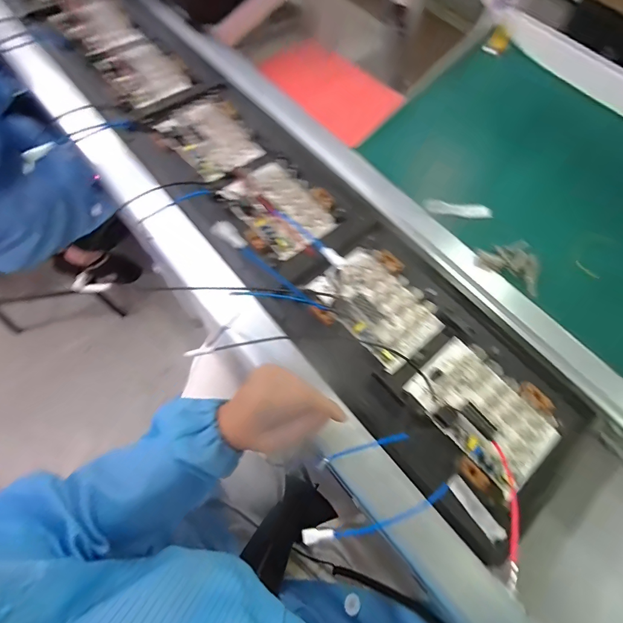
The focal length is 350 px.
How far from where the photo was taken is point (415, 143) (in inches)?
20.04

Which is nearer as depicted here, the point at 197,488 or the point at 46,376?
the point at 197,488

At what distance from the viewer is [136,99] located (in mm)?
527

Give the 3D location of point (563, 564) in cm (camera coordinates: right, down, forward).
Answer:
(32.1, 32.2, 44.4)

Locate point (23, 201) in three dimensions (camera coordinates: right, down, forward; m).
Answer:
(-0.578, -0.221, 0.700)

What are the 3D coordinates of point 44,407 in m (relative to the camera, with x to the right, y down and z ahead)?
(-0.855, 0.309, 1.119)

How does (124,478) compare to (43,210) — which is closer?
(124,478)

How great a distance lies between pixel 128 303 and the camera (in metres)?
1.179

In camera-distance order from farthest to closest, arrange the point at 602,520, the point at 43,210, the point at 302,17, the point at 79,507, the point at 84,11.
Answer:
1. the point at 302,17
2. the point at 43,210
3. the point at 84,11
4. the point at 602,520
5. the point at 79,507

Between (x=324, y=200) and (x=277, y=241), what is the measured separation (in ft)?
0.283

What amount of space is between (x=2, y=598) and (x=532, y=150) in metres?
0.685

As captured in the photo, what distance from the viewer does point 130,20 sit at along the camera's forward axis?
0.605m

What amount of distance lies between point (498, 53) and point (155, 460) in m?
0.701

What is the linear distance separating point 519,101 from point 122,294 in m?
1.159

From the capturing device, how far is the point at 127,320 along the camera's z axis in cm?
119.2

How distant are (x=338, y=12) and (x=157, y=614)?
1.000m

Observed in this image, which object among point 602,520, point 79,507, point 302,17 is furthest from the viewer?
point 302,17

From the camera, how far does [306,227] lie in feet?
1.466

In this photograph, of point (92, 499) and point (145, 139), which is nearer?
point (92, 499)

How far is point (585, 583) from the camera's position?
1.394 ft

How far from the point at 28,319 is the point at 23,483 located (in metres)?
1.008

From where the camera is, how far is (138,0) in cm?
61.8

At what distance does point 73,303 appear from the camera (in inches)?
45.00
